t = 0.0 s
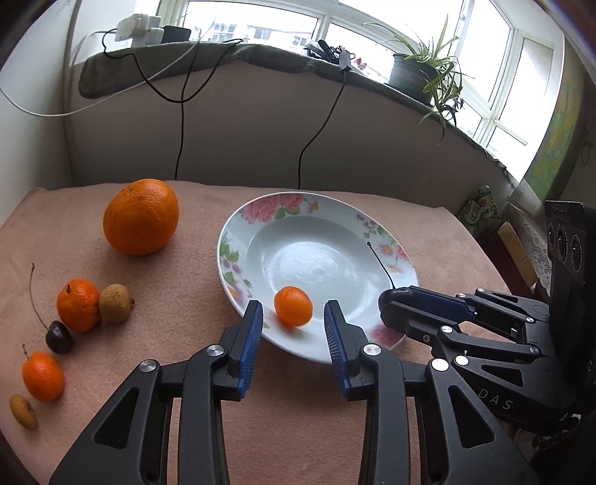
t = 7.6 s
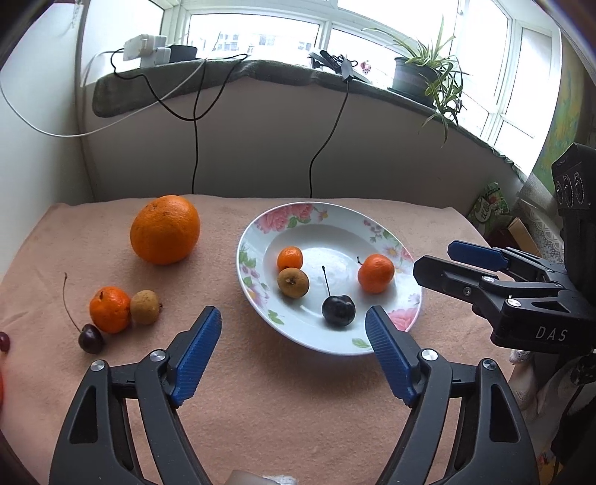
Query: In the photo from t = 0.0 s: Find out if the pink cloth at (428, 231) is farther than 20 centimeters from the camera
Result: yes
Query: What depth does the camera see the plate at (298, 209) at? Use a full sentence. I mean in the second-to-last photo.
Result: The estimated depth of the plate at (298, 209) from the camera is 23.6 centimeters.
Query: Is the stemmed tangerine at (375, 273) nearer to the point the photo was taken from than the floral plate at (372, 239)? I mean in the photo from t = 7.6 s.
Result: yes
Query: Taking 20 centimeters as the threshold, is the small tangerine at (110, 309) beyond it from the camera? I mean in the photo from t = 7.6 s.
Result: no
